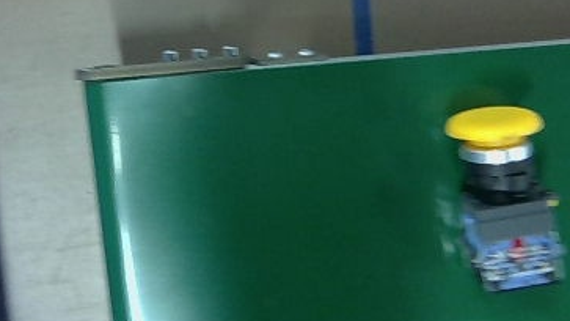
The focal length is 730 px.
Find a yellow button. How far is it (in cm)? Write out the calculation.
Location: (485, 128)
Edges: (446, 128), (542, 128)
Size in pixels = 542 - 446 = 96 px
Actual size ~ 4.3 cm
Distance = focal length * actual size / size in pixels = 730 * 4.3 / 96 = 32.7 cm
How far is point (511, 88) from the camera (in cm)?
34.4
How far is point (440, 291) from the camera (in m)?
0.355
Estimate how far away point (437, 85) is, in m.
0.345
